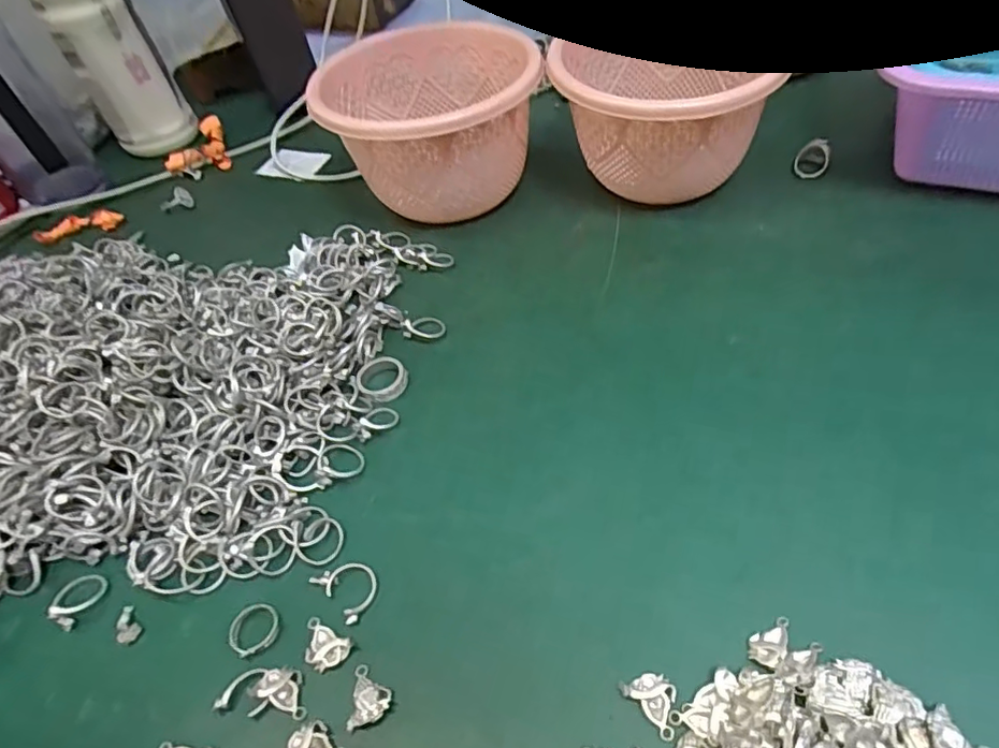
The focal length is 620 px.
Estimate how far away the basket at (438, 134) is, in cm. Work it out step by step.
Edges: (305, 92), (535, 92)
True size ≈ 16.0 cm
Size in pixels = 535 − 305 = 230 px
Distance from the camera = focal length × true size / size in pixels = 620 × 16.0 / 230 = 43.1 cm
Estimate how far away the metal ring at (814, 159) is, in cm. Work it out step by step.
Edges: (812, 139), (812, 179)
True size ≈ 2.8 cm
Size in pixels = 179 − 139 = 40 px
Distance from the camera = focal length × true size / size in pixels = 620 × 2.8 / 40 = 43.4 cm
